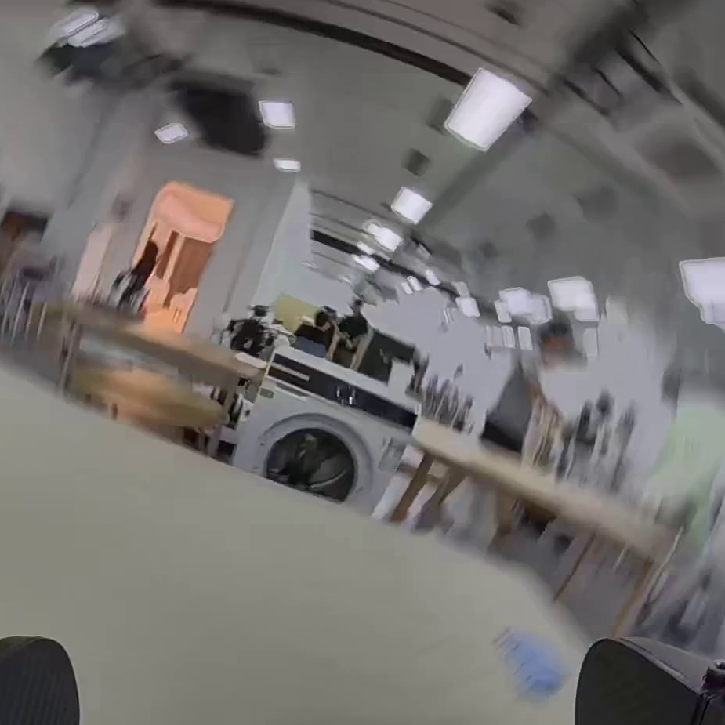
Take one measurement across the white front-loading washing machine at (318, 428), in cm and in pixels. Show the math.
Physical span ≈ 58.0 cm
Endpoints: (253, 402), (399, 461)
Span in pixels = √((399 − 253)² + (461 − 402)²) = 157 px
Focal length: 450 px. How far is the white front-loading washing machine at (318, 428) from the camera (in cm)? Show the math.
Depth = focal length × physical span / span in pixels = 450 × 58.0 / 157 = 166.2 cm
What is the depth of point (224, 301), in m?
6.201
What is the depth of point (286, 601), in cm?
65.2
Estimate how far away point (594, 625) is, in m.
2.654
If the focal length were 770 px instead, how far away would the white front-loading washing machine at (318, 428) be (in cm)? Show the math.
Depth = focal length × physical span / span in pixels = 770 × 58.0 / 157 = 284.5 cm
